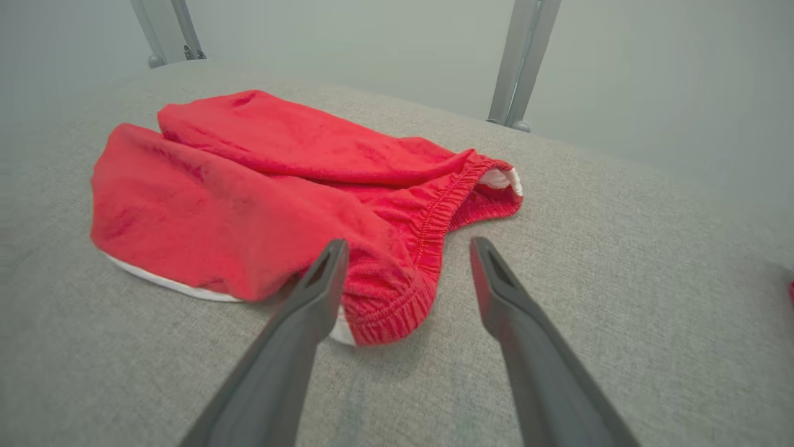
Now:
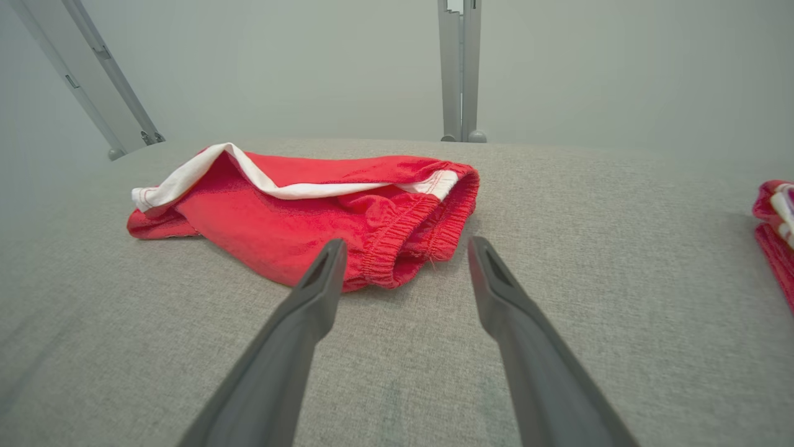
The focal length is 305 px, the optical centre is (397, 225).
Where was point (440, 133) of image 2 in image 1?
[485, 115]
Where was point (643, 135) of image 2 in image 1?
[690, 168]
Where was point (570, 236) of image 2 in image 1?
[609, 244]
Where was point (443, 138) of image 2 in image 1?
[488, 120]
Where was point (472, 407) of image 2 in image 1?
[484, 379]
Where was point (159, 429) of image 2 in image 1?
[176, 328]
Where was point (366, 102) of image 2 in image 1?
[418, 67]
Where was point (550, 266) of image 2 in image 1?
[584, 268]
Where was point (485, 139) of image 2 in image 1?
[530, 132]
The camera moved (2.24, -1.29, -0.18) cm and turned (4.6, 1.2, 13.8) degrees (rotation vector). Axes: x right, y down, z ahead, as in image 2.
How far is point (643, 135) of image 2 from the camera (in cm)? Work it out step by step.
In image 1: (690, 168)
Lens distortion: too large to triangulate
Estimated depth ≈ 53.2 cm
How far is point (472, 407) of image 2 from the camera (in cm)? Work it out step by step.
In image 1: (484, 379)
Lens distortion: small
With the camera's turn undone = (484, 379) rotated by (-4.6, -1.2, -13.8) degrees = (519, 384)
Parallax in x = 519 - 472 = 47 px
Pixels from centre = 519 - 397 = 122 px
Depth = (focal length * move right - pixels from centre * move ahead) / parallax = (305 * 2.24 - 122 * (-0.18)) / 47 = (683.2 - (-21.96)) / 47 = 705.16 / 47 = 15.0 cm
